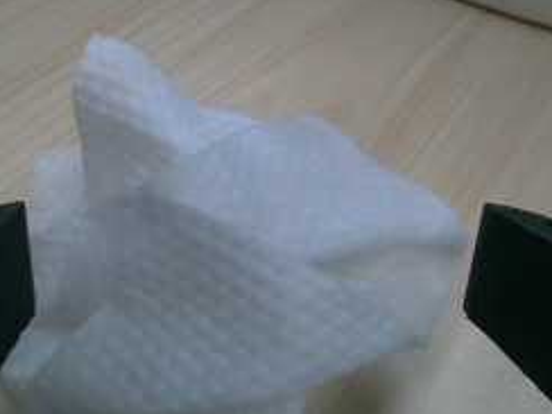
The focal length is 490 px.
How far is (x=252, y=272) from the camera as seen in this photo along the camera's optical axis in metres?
0.085

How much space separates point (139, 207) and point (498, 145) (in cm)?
12.2

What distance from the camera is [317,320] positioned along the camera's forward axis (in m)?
0.086

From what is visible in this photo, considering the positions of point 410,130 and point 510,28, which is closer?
point 410,130

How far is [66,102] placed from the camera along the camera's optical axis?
0.479 ft

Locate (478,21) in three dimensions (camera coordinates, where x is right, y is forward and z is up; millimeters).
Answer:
(75, 192, 69)

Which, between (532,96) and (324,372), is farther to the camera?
(532,96)

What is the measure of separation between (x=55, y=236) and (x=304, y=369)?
0.050 metres

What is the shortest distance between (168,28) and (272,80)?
43mm

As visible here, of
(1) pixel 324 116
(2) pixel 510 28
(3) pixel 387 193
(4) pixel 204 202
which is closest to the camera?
(4) pixel 204 202

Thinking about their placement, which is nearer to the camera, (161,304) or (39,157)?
(161,304)

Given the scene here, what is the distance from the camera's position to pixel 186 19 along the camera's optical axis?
172 millimetres

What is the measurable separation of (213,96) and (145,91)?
0.212 feet

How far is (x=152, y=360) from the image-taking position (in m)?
0.088

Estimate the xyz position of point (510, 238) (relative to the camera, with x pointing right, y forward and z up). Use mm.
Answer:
(39, 88, -5)

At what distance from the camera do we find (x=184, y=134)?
92 millimetres

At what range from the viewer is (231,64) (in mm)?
164

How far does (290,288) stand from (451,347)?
62 millimetres

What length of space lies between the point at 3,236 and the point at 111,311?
28mm

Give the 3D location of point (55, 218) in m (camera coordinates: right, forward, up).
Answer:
(-0.059, 0.124, -0.003)

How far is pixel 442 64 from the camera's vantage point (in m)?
0.178

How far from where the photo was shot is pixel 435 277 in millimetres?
121

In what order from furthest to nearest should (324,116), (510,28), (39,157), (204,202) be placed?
(510,28) → (324,116) → (39,157) → (204,202)
